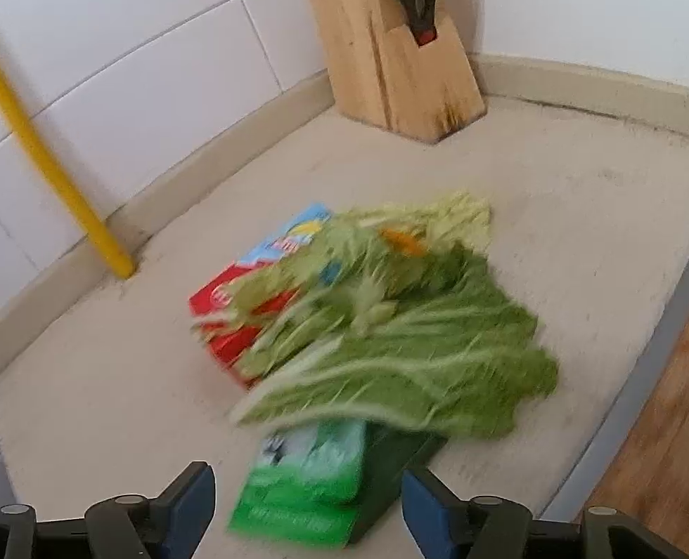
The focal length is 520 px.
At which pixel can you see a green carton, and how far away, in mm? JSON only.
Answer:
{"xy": [305, 483], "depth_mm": 224}

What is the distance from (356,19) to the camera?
1.418 ft

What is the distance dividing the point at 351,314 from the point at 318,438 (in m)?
0.064

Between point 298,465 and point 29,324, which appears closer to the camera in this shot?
point 298,465

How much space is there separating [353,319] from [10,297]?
35.7 centimetres

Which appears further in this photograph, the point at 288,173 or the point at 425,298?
the point at 288,173

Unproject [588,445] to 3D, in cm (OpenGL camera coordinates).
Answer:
(11.4, -7.3, -21.3)

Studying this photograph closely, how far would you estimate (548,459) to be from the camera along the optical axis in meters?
0.216

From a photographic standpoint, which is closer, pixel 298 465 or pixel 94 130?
pixel 298 465

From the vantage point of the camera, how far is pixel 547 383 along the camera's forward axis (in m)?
0.227

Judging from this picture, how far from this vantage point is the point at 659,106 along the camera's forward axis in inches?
15.04

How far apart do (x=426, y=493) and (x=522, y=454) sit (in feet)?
0.456

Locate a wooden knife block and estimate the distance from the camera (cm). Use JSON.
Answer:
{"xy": [383, 34], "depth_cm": 41.7}

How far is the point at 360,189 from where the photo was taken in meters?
0.441

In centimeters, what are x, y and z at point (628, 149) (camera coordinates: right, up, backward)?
(23.4, 11.5, -38.0)

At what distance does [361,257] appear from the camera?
0.281m

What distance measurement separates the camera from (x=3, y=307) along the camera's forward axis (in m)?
0.417

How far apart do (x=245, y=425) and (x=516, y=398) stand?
150mm

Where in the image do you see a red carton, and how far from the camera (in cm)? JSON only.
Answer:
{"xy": [211, 298], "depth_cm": 31.3}

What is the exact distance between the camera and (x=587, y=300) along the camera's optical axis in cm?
28.0

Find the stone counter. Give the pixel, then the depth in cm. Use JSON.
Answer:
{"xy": [558, 196], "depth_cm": 36.0}
